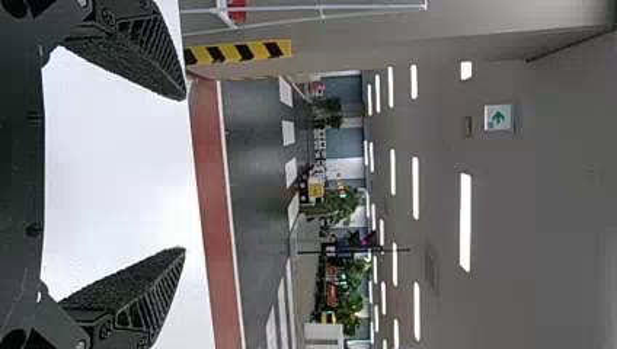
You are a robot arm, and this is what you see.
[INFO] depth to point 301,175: 965 centimetres
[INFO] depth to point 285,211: 662 centimetres
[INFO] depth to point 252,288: 382 centimetres
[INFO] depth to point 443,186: 491 centimetres
